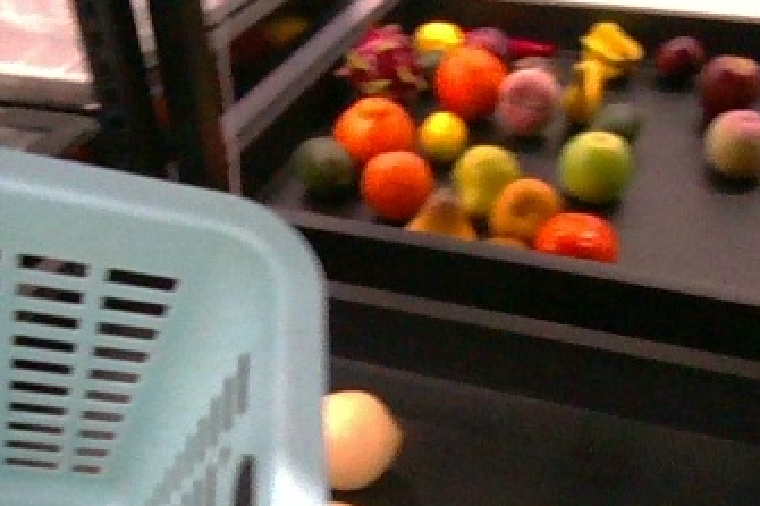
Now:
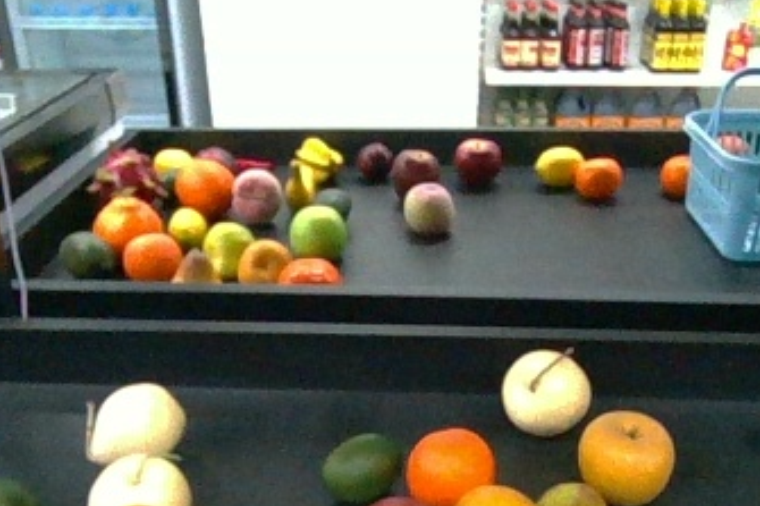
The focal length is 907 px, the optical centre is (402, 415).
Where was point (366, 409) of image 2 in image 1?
[628, 446]
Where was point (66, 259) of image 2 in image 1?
[300, 170]
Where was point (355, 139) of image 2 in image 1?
[660, 27]
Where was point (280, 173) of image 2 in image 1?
[561, 68]
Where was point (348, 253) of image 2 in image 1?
[630, 195]
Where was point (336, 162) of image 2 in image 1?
[632, 56]
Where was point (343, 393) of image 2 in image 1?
[596, 417]
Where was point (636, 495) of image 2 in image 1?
out of view
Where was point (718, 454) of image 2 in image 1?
out of view
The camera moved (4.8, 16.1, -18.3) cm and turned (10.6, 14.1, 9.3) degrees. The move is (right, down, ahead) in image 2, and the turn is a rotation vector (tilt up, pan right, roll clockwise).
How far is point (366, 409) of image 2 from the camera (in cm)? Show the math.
In image 1: (628, 446)
Lens distortion: small
Corrected for the turn = (628, 446) rotated by (-10.6, -14.1, -9.3) degrees = (418, 595)
Shift in y = 595 - 409 = 186 px
Pixels from centre = 595 - 415 = 180 px
Depth = (focal length · move down - pixels from centre · move ahead) / shift = (907 · 16.1 - 180 · (-18.3)) / 186 = (14602.7 - (-3294)) / 186 = 17896.7 / 186 = 96.2 cm
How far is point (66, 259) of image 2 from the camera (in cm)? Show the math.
In image 1: (300, 170)
Lens distortion: small
Corrected for the turn = (300, 170) rotated by (-10.6, -14.1, -9.3) degrees = (43, 372)
Shift in y = 372 - 259 = 113 px
Pixels from centre = 372 - 415 = -43 px
Depth = (focal length · move down - pixels from centre · move ahead) / shift = (907 · 16.1 - (-43) · (-18.3)) / 113 = (14602.7 - 786.9) / 113 = 13815.8 / 113 = 122.3 cm
